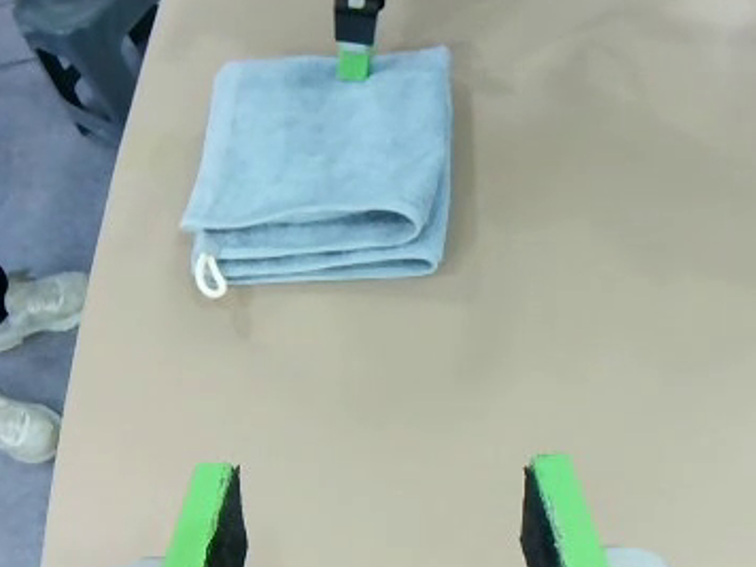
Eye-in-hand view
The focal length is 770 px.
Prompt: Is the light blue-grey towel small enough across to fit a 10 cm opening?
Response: No.

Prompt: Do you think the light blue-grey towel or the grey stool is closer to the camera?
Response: The light blue-grey towel.

